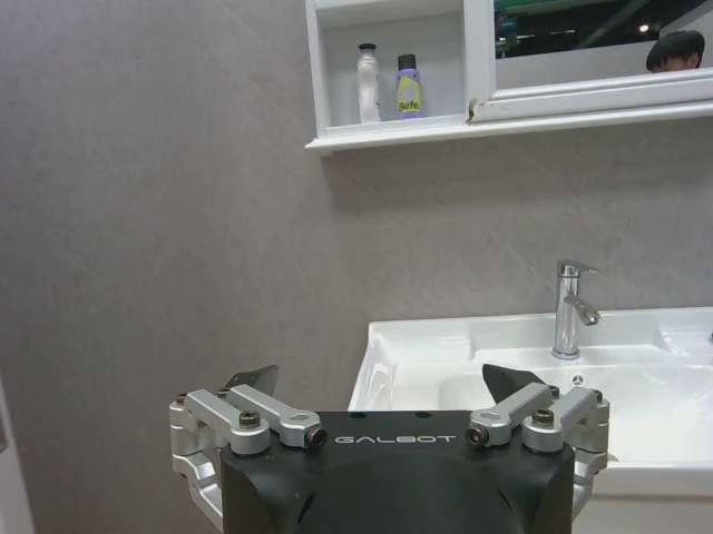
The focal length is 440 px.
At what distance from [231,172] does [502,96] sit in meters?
0.57

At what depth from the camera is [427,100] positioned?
0.87 meters

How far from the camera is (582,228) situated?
880mm

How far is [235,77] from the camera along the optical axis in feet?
2.99

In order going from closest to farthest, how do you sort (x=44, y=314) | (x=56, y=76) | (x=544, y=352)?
(x=544, y=352), (x=56, y=76), (x=44, y=314)

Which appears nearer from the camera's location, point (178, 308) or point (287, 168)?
point (287, 168)

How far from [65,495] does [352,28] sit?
1349 millimetres

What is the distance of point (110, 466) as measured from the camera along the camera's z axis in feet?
3.65

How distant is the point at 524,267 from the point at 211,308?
2.287ft

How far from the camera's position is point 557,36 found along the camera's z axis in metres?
0.76

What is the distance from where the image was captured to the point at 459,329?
0.91 m

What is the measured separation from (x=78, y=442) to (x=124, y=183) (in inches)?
26.75

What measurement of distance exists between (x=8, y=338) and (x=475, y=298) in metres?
1.14

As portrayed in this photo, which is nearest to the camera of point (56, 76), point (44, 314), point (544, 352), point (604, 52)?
point (604, 52)

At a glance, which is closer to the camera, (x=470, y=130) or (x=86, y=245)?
(x=470, y=130)

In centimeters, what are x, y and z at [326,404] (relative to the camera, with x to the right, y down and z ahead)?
(-7.2, 30.7, 101.2)

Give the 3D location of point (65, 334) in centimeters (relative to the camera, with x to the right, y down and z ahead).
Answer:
(-71.8, 15.3, 106.1)

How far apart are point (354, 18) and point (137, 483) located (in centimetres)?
120.6

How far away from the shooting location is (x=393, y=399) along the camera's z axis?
747 millimetres

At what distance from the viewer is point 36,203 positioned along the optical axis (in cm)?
101.3

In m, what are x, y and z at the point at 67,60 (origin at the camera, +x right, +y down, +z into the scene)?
(-0.635, -0.463, 0.946)

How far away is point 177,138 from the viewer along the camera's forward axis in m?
0.95

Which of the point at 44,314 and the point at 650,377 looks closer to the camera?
the point at 650,377
